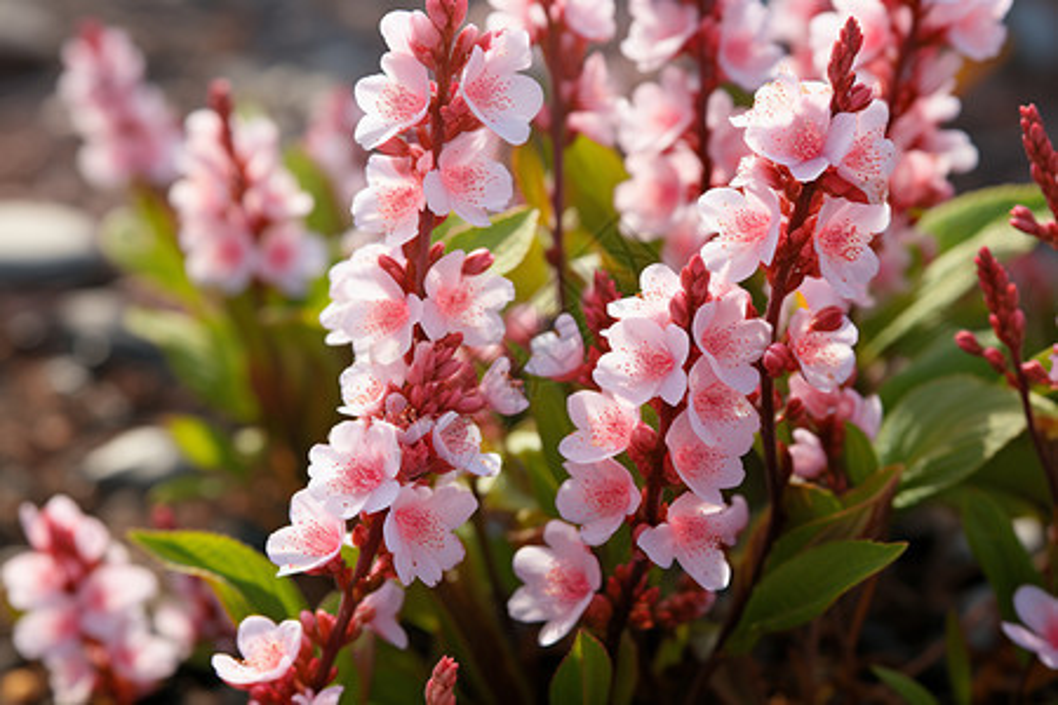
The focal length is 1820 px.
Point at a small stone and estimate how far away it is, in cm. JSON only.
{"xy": [135, 459], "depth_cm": 46.1}
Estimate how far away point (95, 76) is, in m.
0.44
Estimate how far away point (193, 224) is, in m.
0.39
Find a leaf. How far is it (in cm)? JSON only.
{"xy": [809, 586], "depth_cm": 27.6}
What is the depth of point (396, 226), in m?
0.25
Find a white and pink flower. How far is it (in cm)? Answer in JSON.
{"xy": [556, 581], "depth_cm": 26.9}
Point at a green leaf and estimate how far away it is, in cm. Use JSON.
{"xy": [226, 572], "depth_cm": 28.8}
